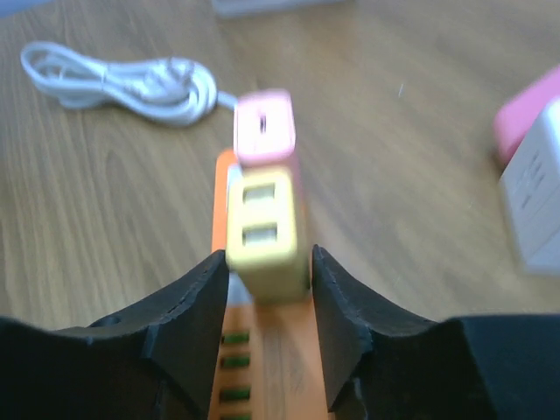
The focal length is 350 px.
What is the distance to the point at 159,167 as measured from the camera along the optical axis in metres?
0.252

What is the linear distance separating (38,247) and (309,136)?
19.9 centimetres

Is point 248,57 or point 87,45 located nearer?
point 248,57

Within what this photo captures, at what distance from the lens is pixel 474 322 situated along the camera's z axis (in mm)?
34

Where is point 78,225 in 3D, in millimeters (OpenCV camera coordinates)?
(-138, 9, 232)

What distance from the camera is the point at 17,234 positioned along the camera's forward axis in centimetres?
23.5

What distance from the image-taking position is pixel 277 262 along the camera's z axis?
0.117m

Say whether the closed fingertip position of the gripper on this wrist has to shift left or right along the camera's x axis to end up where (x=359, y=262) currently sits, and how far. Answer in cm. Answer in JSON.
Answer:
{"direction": "right", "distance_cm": 4.8}

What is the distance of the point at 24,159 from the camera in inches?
10.95

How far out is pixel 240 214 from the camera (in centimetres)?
12.4

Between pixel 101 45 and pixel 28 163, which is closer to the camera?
pixel 28 163

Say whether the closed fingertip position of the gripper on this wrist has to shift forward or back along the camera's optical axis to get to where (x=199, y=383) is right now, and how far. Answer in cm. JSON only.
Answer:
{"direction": "back", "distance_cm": 4.5}

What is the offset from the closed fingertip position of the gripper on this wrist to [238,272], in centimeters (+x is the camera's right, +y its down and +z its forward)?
(-1.0, 0.2, -2.9)

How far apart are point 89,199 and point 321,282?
0.197m

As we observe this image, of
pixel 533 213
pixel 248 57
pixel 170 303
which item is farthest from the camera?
pixel 248 57

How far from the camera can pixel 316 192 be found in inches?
8.71

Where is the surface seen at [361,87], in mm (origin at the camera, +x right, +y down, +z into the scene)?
(63, -98, 272)

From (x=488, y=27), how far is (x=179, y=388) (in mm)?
355

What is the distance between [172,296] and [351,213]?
0.138 meters

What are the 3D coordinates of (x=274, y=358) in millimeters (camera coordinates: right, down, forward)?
(-3, 59, 140)

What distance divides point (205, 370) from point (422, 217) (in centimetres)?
14.8

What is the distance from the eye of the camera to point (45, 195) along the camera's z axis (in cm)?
25.2

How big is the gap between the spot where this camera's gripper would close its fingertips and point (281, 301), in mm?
20

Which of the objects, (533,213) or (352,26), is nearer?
(533,213)

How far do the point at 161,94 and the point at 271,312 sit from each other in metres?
0.201

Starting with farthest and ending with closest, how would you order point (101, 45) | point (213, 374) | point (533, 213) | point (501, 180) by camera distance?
point (101, 45) → point (501, 180) → point (533, 213) → point (213, 374)

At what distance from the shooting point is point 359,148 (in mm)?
237
